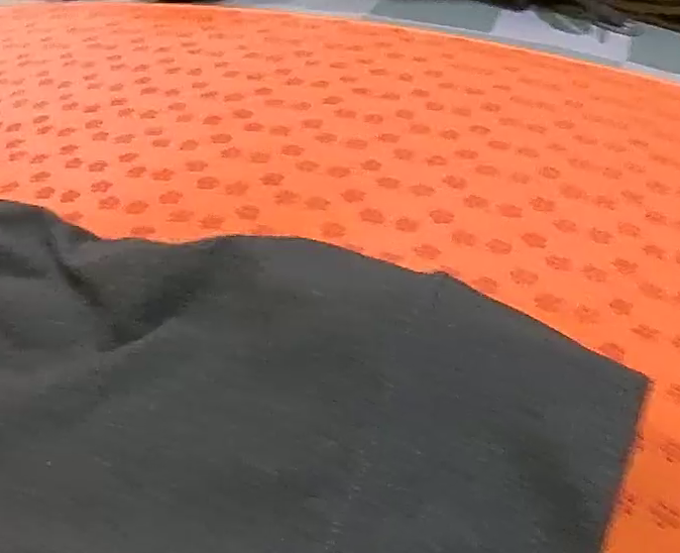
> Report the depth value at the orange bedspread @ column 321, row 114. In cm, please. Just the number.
44.1
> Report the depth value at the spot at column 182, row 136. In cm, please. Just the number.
43.2
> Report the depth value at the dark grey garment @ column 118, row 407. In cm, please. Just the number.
27.1
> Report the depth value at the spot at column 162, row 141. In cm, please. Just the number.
43.2
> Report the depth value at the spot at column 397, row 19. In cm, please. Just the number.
55.0
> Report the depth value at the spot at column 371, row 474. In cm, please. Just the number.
22.8
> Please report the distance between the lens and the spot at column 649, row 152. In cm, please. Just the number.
41.1
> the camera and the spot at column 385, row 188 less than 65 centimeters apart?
Yes.
